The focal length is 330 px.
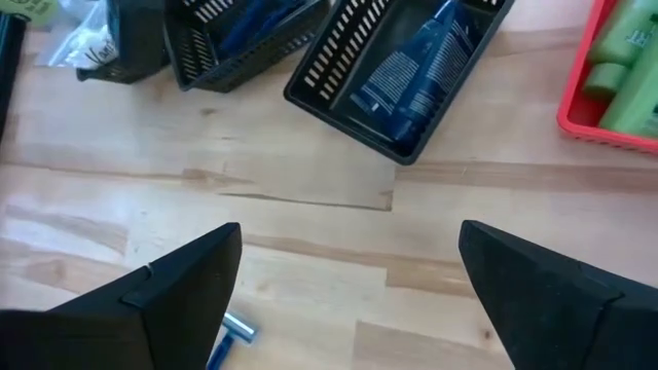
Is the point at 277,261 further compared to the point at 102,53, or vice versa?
the point at 102,53

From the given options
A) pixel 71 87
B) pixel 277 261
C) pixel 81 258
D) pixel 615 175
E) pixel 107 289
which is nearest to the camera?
pixel 107 289

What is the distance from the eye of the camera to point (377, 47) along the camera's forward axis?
28.5 centimetres

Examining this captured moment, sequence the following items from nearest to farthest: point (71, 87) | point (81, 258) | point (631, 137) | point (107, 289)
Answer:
1. point (107, 289)
2. point (631, 137)
3. point (81, 258)
4. point (71, 87)

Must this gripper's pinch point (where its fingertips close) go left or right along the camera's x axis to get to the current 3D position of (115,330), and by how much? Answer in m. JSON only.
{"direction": "left", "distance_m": 0.043}

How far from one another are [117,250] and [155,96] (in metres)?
0.179

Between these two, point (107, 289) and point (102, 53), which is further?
point (102, 53)

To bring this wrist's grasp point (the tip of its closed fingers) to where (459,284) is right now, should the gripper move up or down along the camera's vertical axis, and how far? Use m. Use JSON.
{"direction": "down", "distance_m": 0.055}

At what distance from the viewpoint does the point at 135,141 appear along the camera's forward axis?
38.3 cm

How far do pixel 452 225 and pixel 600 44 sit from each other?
146 millimetres

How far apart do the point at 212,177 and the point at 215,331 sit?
265 millimetres

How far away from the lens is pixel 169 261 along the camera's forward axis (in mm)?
76

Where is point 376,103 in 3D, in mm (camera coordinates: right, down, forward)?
(41, -66, 276)

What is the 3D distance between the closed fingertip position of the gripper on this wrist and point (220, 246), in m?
0.044

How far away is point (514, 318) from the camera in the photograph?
0.086 meters

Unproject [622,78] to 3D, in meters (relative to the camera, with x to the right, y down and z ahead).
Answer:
(0.177, -0.063, 0.198)

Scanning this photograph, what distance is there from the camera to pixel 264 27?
1.063 feet

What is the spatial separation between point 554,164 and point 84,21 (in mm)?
427

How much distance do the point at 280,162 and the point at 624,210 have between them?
0.840 ft

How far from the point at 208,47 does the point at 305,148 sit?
0.161 m

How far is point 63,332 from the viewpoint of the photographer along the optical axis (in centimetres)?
4.3

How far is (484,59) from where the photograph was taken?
256mm

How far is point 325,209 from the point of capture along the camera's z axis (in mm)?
287

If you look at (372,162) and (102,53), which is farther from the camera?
(102,53)

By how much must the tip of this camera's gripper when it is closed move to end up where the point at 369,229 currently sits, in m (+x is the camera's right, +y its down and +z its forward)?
(0.024, 0.019, 0.162)

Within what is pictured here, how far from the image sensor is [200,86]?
0.981 ft

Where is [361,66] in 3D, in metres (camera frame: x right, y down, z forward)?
(0.030, -0.101, 0.288)
